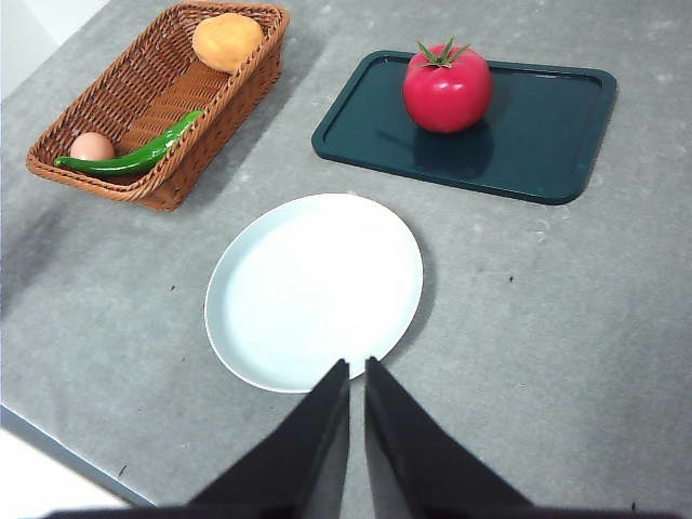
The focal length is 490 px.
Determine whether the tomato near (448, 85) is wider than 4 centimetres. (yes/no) yes
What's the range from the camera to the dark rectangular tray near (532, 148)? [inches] approximately 17.3 inches
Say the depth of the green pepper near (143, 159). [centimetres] approximately 50.3 centimetres
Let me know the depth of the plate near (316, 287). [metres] approximately 0.411 metres
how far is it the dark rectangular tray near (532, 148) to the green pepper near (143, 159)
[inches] approximately 15.0 inches
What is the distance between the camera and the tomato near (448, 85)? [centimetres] approximately 41.9 centimetres
